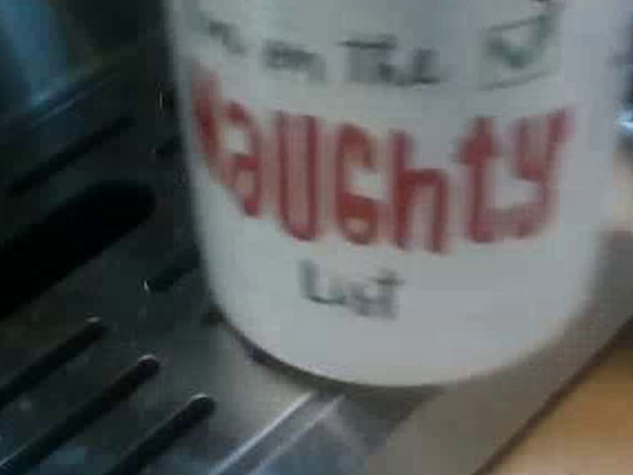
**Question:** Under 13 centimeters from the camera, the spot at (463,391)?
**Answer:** No.

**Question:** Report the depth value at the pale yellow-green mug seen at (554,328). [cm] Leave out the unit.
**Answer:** No pale yellow-green mug in this image.

